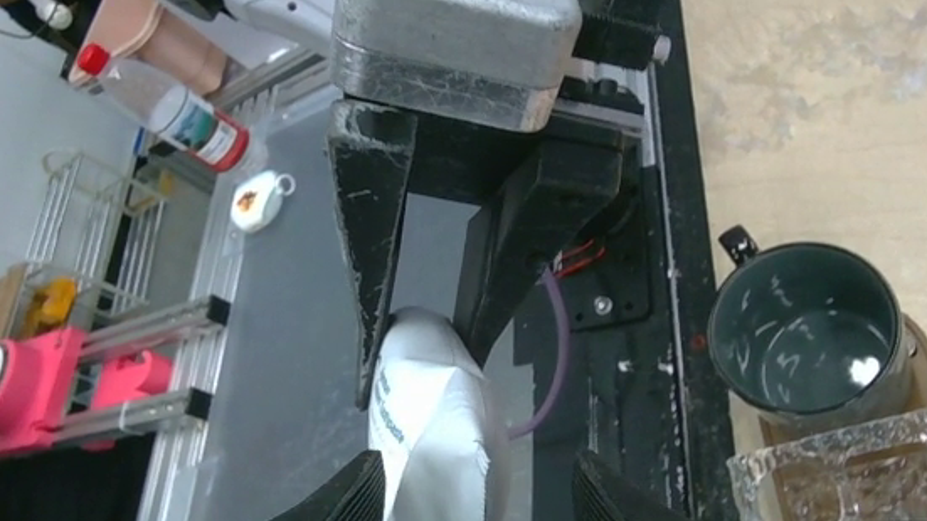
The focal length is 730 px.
Along the camera's viewing axis, the glittery holder at column 877, row 473 is 317 millimetres out.
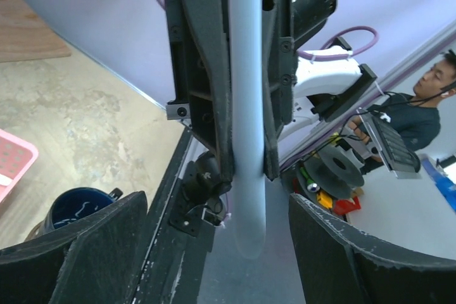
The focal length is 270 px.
Along the camera's viewing axis, the pink basket at column 2, row 153 is 381 millimetres out.
